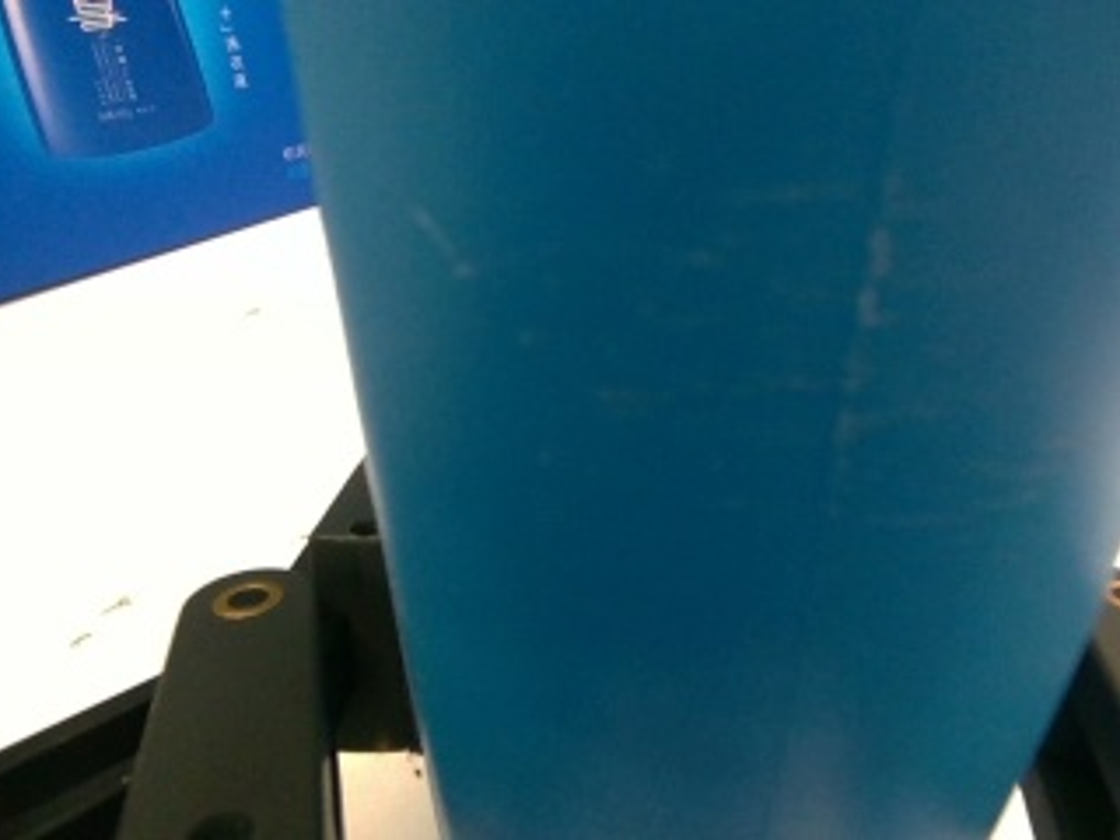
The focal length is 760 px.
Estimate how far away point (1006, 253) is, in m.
0.04
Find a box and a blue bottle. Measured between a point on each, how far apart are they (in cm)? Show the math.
Box: at (68, 131), depth: about 29.1 cm
Blue bottle: at (106, 57), depth: about 29.1 cm
Gap across the image: about 3.2 cm
Depth gap = 29.1 - 29.1 = 0.0 cm
Total distance = sqrt(gap across the image^2 + depth gap^2) = sqrt(3.2^2 + 0.0^2) = 3.2 cm
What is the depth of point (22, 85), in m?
0.28
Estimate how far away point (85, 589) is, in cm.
17.7
